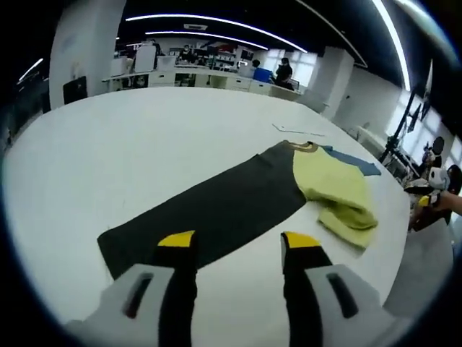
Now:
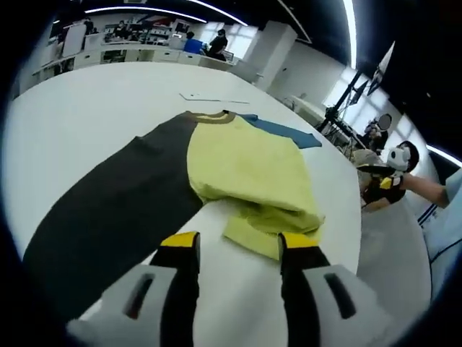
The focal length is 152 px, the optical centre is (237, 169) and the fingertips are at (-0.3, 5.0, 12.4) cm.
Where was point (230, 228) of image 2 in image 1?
[322, 217]
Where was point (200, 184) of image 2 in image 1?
[306, 188]
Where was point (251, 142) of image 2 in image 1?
[330, 166]
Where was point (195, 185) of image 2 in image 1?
[303, 188]
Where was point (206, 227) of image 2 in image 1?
[307, 215]
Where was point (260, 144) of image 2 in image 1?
[336, 168]
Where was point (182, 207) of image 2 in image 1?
[294, 201]
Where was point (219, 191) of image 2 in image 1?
[317, 193]
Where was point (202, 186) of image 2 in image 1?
[307, 190]
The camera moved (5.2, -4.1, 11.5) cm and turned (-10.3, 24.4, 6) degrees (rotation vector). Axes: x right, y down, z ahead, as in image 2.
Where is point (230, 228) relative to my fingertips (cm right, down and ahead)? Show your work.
Same point in image 1: (322, 217)
Lens distortion: large, but it has little effect on this depth
Without the rotation = (322, 217) rotated by (10.3, -24.4, -6) degrees = (251, 179)
Parallax in y = 179 − 228 = -49 px
Pixels from centre = 179 − 169 = 10 px
Depth = (focal length × move down − pixels from centre × move ahead) ÷ parallax = (152 × (-4.1) − 10 × 11.5) ÷ (-49) = (-623.2 − 115) ÷ (-49) = -738.2 ÷ (-49) = 15.1 cm
Right of the camera ≈ -0.8 cm
Down from the camera ≈ 6.2 cm
From the fingertips = (right, down, depth) − fingertips = (-0.8, 6.2, 15.1) − (-0.3, 5.0, 12.4) = (-0.5, 1.2, 2.7) cm
Between the fingers? no
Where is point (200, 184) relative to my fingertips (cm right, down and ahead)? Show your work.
Same point in image 1: (306, 188)
Lens distortion: too large to triangulate
Depth ≈ 17.6 cm
Right of the camera = (x − centre x) × depth ÷ focal length = (200 − 237) × 17.6 ÷ 152 = -4.3 cm
Down from the camera = (y − centre y) × depth ÷ focal length = (184 − 169) × 17.6 ÷ 152 = 1.7 cm
From the fingertips = (right, down, depth) − fingertips = (-4.3, 1.7, 17.6) − (-0.3, 5.0, 12.4) = (-4.0, -3.3, 5.2) cm
Between the fingers? no
